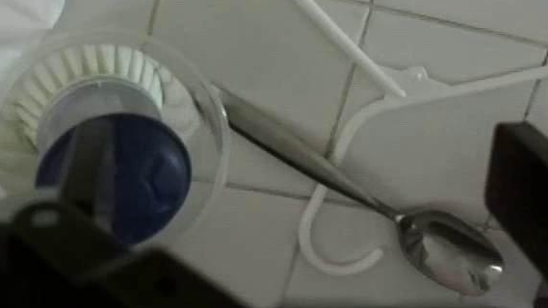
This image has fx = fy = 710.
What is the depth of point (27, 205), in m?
0.117
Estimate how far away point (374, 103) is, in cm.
38.1
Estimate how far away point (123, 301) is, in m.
0.088
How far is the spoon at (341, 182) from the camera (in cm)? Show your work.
Physical size ≈ 18.2 cm
Edge pixels: (224, 108), (496, 280)
Size in the image = √((496 − 224)² + (280 − 108)²) = 322 px
Depth = focal length × physical size ÷ size in the image = 710 × 18.2 ÷ 322 = 40.1 cm
